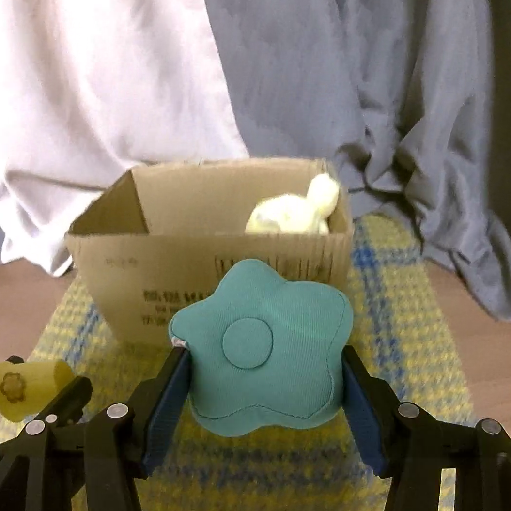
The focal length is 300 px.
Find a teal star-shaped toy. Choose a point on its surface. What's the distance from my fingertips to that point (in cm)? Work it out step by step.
Where the fingertips would meet: pixel (263, 358), depth ≈ 12.9 cm
Teal star-shaped toy: pixel (266, 341), depth ≈ 11.1 cm
Ahead = object depth − fingertip depth = 11.1 − 12.9 = -1.8 cm
Right of the fingertips ≈ 0.1 cm
Down from the fingertips ≈ -1.2 cm
Total distance = √(ahead² + right² + down²) = √((-1.8)² + 0.1² + (-1.2)²) = 2.2 cm
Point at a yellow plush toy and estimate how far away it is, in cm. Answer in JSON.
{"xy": [287, 212], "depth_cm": 20.6}
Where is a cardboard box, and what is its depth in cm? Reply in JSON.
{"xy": [153, 247], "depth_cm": 20.5}
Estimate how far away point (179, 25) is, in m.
0.297
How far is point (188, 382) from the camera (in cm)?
11.0
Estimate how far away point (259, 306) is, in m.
0.118
